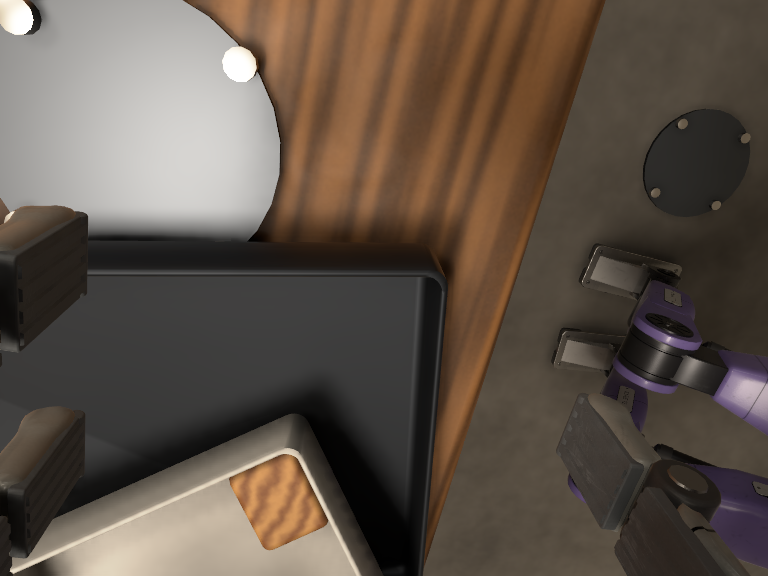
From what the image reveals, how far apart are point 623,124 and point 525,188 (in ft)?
3.088

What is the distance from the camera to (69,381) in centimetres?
33.6

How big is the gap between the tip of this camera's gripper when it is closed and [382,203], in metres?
0.181

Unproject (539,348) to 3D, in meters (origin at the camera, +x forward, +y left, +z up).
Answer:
(1.317, -0.360, -0.140)

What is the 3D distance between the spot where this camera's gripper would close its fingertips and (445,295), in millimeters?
142

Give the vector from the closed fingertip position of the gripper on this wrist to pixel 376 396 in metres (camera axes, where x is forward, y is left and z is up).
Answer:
(0.205, -0.007, -0.041)

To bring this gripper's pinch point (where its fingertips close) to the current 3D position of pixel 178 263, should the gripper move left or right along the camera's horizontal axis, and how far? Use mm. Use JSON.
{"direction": "left", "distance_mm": 88}

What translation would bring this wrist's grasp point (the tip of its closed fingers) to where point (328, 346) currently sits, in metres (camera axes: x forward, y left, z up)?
(0.187, 0.022, -0.008)

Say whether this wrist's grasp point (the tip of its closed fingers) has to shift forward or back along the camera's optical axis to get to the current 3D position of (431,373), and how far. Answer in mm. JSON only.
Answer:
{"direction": "forward", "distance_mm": 159}

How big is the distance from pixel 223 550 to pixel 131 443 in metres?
0.090

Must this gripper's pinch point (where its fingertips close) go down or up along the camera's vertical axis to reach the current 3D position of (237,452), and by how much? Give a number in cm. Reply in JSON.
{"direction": "down", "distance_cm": 6.7}

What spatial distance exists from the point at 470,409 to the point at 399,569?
0.141 meters

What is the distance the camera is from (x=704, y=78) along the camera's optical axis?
1.107m

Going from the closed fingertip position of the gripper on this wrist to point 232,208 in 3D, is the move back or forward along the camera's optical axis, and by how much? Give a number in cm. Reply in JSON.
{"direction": "forward", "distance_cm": 15.4}

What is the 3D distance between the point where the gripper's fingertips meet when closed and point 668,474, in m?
0.080

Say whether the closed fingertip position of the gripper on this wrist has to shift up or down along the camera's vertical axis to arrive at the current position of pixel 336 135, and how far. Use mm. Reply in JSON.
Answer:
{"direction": "up", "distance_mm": 107}

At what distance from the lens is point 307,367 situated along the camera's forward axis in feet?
1.127

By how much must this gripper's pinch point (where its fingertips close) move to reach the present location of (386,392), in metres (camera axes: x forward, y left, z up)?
(0.204, -0.013, -0.038)

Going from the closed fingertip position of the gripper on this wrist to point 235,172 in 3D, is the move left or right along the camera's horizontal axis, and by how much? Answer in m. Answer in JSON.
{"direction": "left", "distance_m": 0.066}

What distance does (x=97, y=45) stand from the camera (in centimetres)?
27.0
